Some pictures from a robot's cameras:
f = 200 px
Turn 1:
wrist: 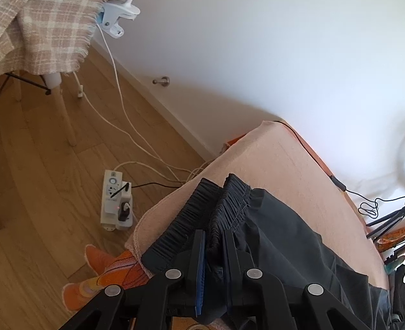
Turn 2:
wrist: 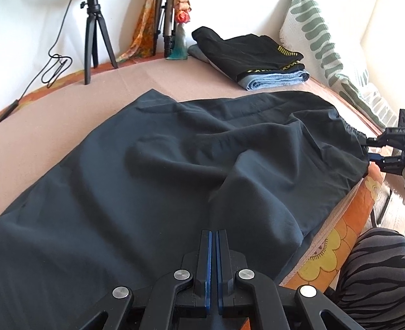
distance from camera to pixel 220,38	466 mm
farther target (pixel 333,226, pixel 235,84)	pixel 235,84
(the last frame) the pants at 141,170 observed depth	207 mm
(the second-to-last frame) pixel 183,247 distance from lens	133 mm
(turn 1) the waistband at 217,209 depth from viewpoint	156 mm
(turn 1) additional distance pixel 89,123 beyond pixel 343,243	317 mm
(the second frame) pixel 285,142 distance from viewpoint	230 mm
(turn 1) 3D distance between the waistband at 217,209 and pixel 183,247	42 mm
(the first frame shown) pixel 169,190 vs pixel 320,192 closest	pixel 320,192
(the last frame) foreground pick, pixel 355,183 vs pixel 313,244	pixel 313,244
